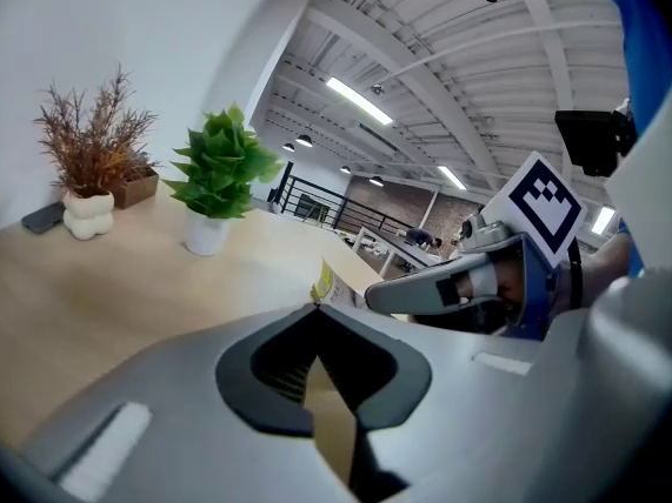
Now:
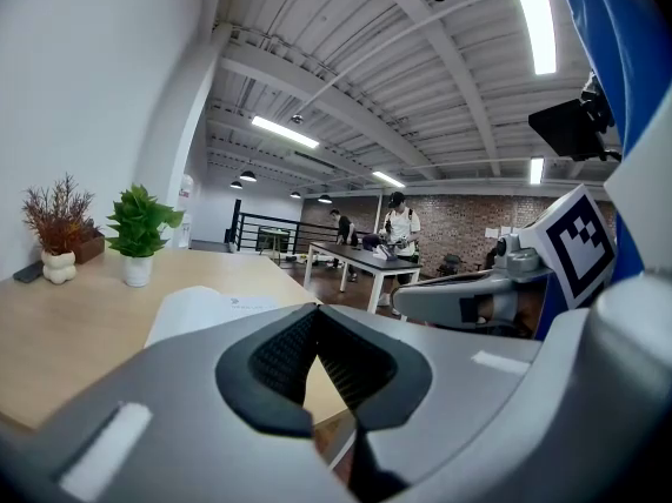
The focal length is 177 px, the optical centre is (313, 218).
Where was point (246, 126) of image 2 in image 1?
[315, 87]
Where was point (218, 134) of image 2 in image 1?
[281, 91]
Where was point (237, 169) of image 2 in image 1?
[292, 131]
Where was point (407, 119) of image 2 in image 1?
[492, 119]
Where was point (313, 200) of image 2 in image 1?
[363, 179]
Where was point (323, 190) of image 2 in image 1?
[375, 171]
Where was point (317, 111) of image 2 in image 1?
[398, 85]
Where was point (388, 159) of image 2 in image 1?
[458, 156]
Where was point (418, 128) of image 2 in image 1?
[499, 133]
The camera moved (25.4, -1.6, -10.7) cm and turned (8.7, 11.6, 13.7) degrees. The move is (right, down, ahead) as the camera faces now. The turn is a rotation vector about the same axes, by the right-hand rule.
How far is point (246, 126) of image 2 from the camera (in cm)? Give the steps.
Same point in image 1: (315, 87)
Lens distortion: too large to triangulate
Depth ~ 337.1 cm
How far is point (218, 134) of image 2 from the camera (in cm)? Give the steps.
Same point in image 1: (281, 91)
Lens distortion: too large to triangulate
Depth ~ 434.6 cm
